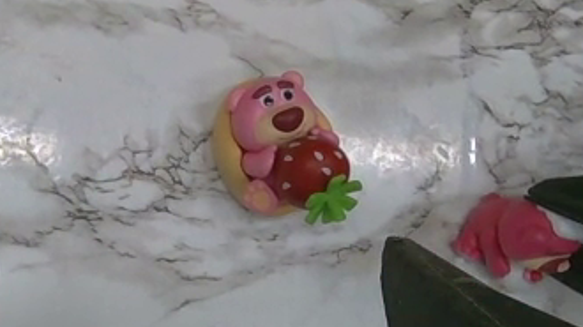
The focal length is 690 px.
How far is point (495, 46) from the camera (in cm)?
35.6
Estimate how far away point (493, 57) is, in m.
0.356
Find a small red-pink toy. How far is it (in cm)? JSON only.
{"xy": [506, 230], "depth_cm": 31.2}
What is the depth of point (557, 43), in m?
0.366
